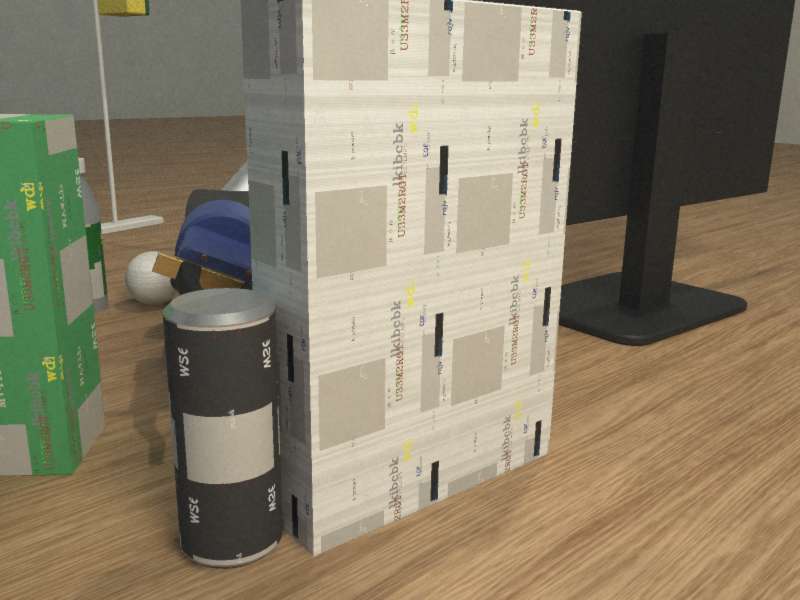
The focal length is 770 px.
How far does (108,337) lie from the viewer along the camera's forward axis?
2.369 ft

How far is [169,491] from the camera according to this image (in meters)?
0.459

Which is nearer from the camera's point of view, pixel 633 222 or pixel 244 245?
pixel 244 245

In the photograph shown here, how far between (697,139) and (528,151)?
48.8 cm

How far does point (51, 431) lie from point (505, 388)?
0.276m

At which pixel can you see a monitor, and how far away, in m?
(652, 141), 0.751 m

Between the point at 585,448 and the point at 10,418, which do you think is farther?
the point at 585,448

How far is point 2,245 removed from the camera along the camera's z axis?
0.434 m

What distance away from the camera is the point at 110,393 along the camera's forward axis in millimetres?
597

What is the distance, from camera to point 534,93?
424 mm

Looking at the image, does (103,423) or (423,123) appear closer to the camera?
(423,123)

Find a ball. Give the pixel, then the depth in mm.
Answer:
(148, 281), 792 mm

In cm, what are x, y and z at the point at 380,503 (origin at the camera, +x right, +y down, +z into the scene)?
(-1.1, 11.1, 42.0)

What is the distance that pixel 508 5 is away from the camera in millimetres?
397

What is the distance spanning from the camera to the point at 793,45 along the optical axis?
2.939 m

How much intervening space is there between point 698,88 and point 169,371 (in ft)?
2.207

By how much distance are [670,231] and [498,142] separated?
0.446 m

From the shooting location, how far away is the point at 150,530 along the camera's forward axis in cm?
42.0

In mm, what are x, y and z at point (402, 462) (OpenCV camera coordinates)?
(1, 89, 424)
